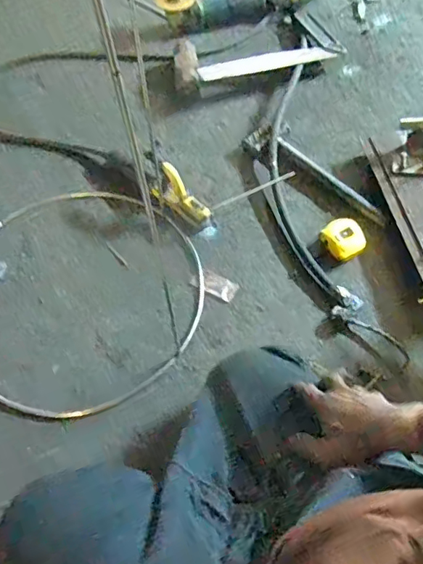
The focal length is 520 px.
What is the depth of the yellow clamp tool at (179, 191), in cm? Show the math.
Edge pixels: (161, 171), (211, 214)
Physical span across the line of sight ~ 12.1 cm
Span in pixels = sqrt((211 - 161)**2 + (214 - 171)**2) = 66 px
Distance = focal length * physical span / span in pixels = 520 * 12.1 / 66 = 95.3 cm
